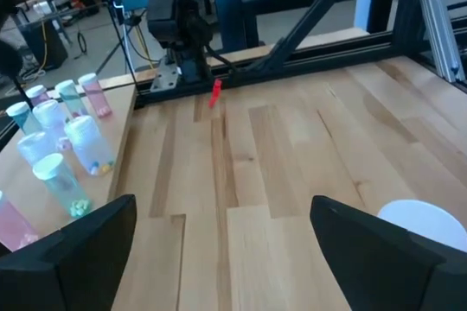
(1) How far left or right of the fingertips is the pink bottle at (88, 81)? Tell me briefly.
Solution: Looks like 16.9 centimetres left.
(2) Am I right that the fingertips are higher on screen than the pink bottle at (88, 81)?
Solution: No.
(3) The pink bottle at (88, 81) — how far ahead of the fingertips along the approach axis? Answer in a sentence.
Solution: I'd say 31.3 centimetres.
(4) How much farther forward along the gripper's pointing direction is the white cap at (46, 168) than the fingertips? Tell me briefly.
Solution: 12.2 centimetres forward.
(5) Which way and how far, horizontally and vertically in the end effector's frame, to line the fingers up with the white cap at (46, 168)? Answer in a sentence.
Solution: Move the gripper 14.1 centimetres left and 3.4 centimetres down.
